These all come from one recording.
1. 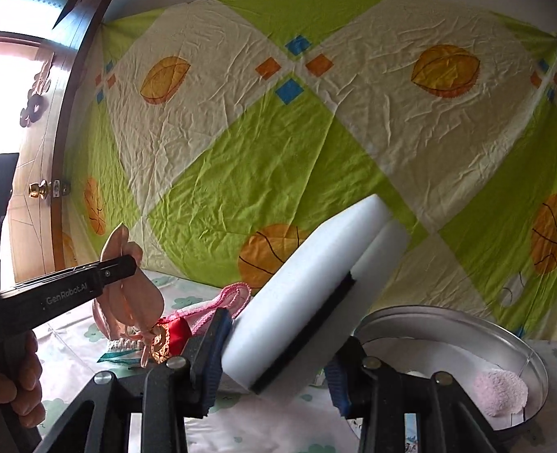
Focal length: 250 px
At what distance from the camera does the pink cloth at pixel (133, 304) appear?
I'd estimate 18.6 cm.
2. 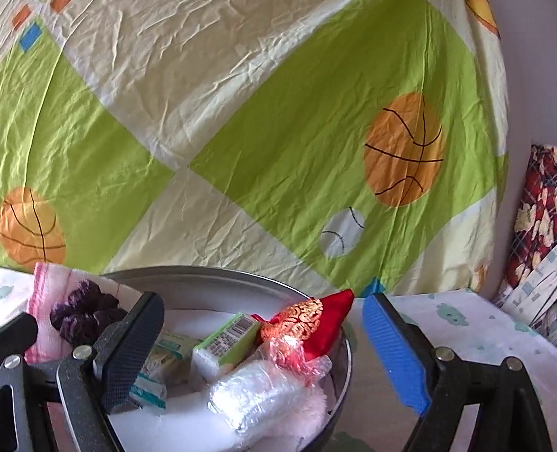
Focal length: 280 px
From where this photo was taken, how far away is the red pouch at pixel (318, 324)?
Close to 19.4 cm.
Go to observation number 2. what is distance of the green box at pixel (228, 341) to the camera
I'd estimate 19.9 cm.
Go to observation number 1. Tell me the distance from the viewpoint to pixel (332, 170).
Roughly 38.0 cm.
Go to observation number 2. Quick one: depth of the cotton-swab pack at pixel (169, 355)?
Somewhere near 18.5 cm.
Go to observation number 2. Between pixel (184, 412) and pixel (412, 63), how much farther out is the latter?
Just about 17.3 cm.
